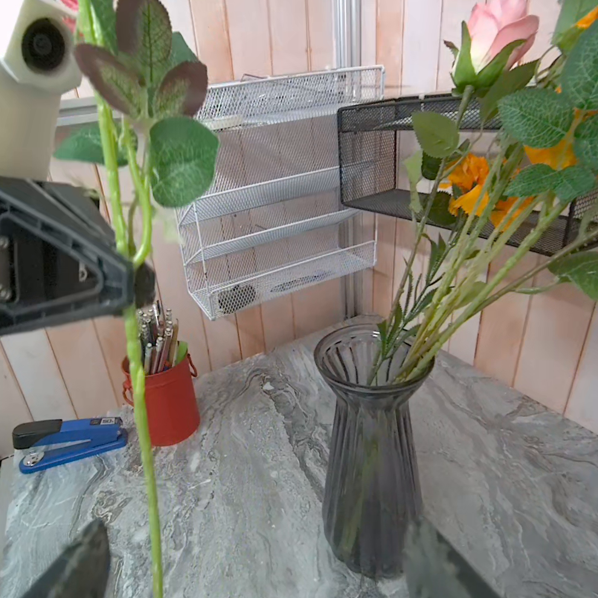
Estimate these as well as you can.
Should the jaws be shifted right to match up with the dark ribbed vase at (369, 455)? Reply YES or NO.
YES

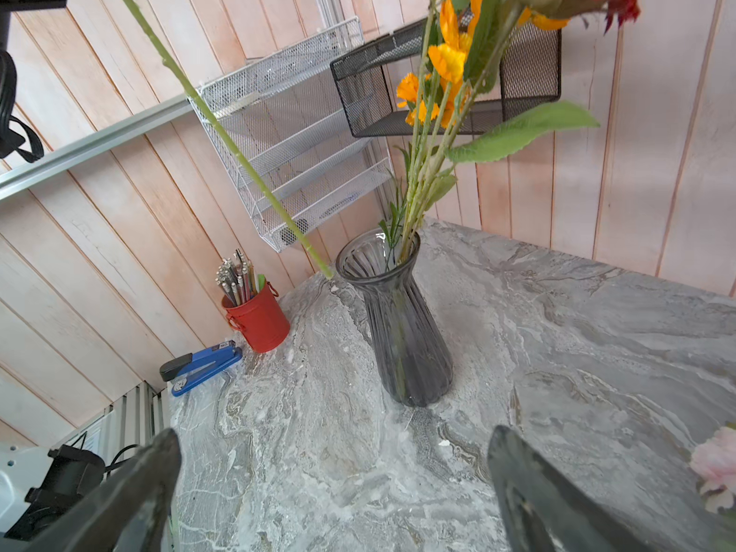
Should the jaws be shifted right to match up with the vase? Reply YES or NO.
YES

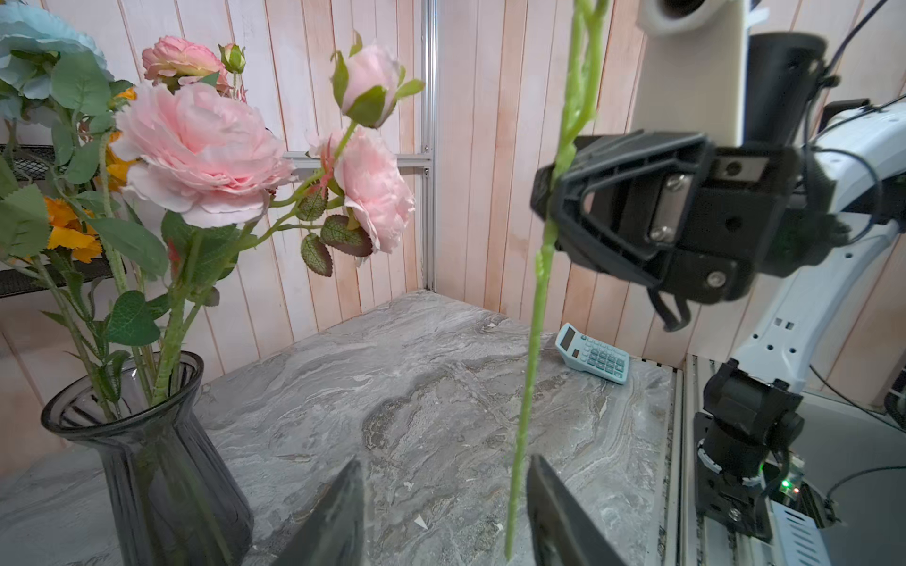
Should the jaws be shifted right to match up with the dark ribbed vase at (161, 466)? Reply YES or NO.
NO

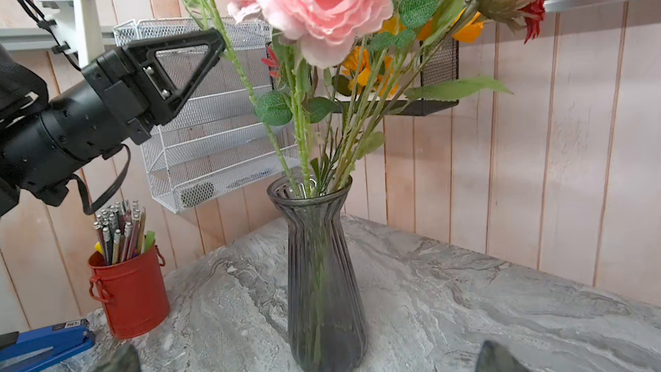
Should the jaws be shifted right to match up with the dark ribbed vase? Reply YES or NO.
YES

